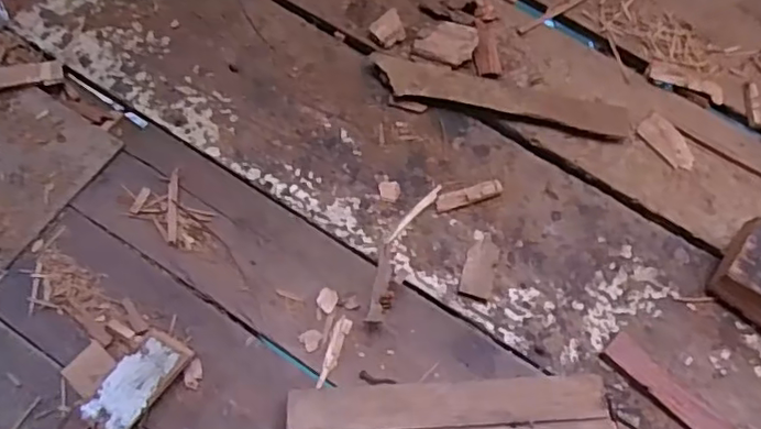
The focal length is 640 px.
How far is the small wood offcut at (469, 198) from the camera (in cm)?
57.8
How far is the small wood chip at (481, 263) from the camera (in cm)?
55.7
